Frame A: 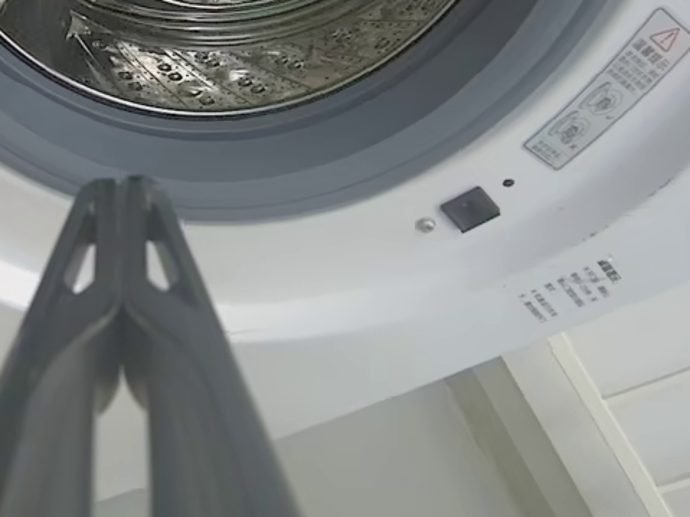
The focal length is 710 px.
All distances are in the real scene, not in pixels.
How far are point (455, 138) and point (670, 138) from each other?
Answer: 9.2 centimeters
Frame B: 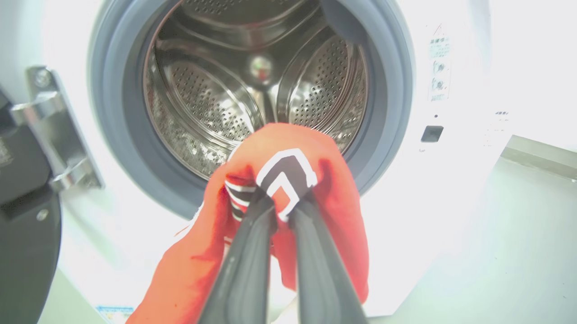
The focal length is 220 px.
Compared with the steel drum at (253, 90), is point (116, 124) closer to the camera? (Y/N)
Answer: Y
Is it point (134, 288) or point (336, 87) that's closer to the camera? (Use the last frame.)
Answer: point (134, 288)
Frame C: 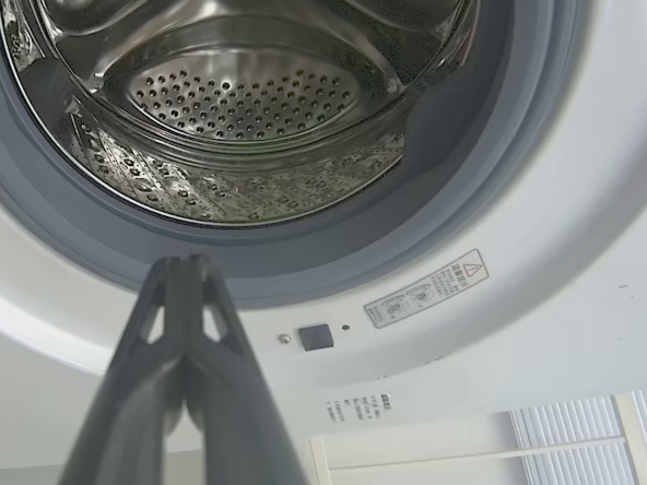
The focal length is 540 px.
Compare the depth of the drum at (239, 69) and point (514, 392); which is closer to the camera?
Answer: point (514, 392)
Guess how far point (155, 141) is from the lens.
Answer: 68.6 centimeters
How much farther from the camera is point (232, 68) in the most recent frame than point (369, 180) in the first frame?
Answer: 29.2 centimeters
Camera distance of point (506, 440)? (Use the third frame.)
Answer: 245.2 centimeters
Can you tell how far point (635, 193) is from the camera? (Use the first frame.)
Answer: 37.9 centimeters
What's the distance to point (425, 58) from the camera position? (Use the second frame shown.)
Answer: 21.9 centimeters
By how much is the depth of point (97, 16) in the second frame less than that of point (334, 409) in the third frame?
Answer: 24.8 centimeters
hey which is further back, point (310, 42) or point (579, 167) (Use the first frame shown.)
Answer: point (310, 42)
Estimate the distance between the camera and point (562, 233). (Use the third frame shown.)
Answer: 36.1 centimeters
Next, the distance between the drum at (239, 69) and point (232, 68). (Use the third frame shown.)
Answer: 1.0 centimeters
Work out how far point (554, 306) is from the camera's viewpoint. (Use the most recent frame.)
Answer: 37.7 centimeters
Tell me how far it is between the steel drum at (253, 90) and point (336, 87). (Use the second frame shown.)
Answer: 23.2 centimeters
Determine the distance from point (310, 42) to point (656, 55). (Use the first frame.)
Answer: 39.2 centimeters
